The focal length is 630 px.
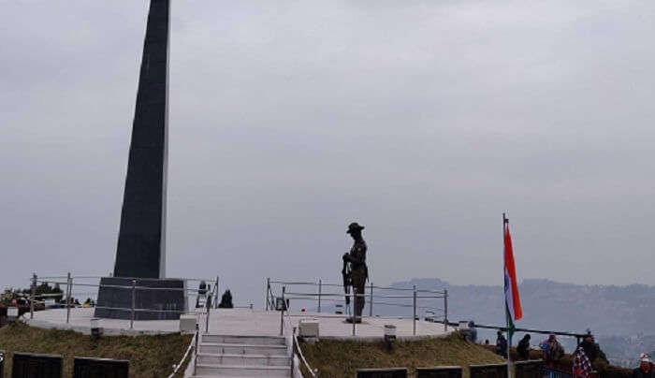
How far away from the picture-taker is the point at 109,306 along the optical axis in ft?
61.5

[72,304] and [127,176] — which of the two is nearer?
[127,176]

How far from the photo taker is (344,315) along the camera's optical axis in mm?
23234

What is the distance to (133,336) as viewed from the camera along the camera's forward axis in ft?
49.8

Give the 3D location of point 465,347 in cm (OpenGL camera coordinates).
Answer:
(381, -438, -1730)

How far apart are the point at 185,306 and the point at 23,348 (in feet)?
16.1

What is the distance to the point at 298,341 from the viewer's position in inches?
578

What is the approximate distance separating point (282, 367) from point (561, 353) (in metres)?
9.99

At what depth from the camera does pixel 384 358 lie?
14734 mm

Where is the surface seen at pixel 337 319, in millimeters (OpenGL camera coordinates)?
(332, -4412, -21172)

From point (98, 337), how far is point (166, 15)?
10.5m

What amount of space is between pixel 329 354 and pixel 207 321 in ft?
10.4

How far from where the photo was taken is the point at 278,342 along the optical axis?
15.1m

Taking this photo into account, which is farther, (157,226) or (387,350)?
(157,226)

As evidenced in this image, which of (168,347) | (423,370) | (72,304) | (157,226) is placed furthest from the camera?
(72,304)

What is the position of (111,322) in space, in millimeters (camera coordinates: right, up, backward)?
(-5924, -3662, -17203)

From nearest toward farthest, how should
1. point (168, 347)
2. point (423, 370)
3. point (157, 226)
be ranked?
point (423, 370) → point (168, 347) → point (157, 226)

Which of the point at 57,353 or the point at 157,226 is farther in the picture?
the point at 157,226

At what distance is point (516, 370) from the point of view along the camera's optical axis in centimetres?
1344

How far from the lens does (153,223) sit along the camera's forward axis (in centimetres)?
1908

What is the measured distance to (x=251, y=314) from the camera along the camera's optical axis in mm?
22266

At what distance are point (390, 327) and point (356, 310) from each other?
404 centimetres

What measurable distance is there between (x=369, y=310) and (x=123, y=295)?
9461 mm
